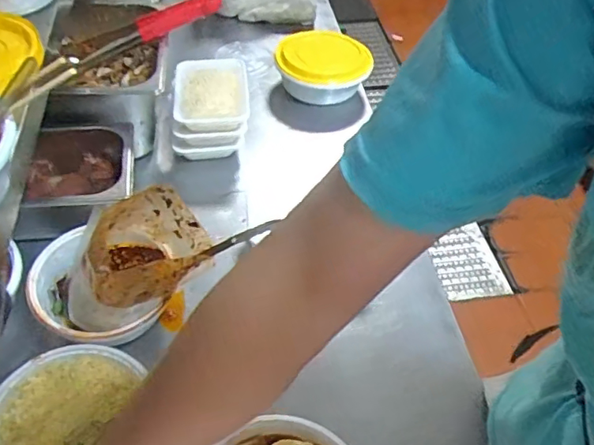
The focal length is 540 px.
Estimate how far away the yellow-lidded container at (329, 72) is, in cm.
98.8
